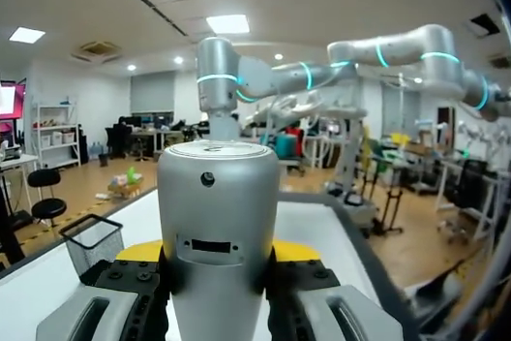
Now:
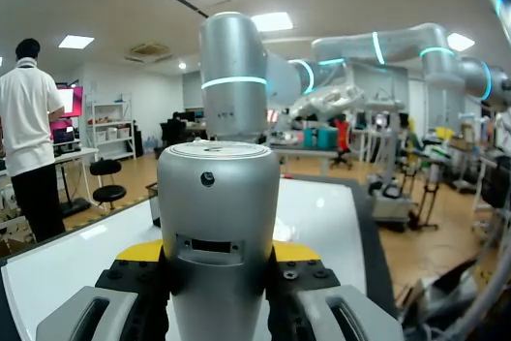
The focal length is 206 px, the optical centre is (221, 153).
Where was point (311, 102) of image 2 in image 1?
[267, 107]
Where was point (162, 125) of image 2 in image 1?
[107, 130]
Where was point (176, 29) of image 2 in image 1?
[129, 27]
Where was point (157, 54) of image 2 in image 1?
[106, 54]
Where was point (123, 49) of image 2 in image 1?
[73, 47]
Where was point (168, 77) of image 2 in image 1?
[116, 78]
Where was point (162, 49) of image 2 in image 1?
[112, 49]
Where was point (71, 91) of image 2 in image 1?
[13, 89]
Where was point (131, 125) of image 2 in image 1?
[76, 129]
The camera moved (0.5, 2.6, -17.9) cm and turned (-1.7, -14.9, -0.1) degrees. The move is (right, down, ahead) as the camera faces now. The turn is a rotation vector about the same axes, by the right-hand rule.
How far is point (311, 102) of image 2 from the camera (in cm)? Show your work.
In image 1: (267, 107)
Lens distortion: too large to triangulate
Depth by eye ≈ 159.1 cm
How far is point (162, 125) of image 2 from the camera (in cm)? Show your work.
In image 1: (107, 130)
Lens distortion: too large to triangulate
Depth by eye ≈ 590.5 cm
